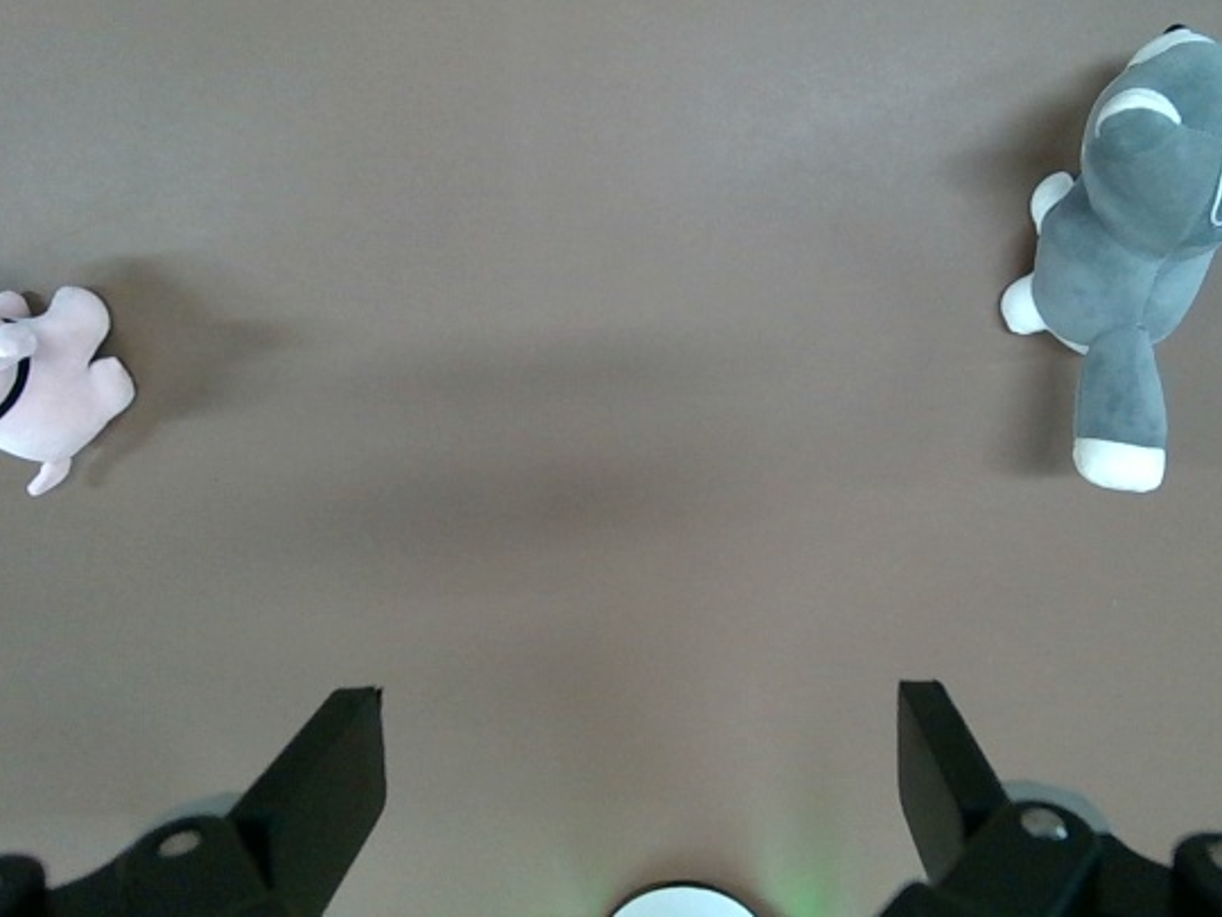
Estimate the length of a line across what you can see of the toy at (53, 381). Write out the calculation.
True size: about 13.7 cm
Edges: (53, 299), (53, 486)
Apparent size = 486 - 299 = 187 px
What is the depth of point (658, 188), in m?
0.61
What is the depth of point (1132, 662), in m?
0.67
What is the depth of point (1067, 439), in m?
0.64
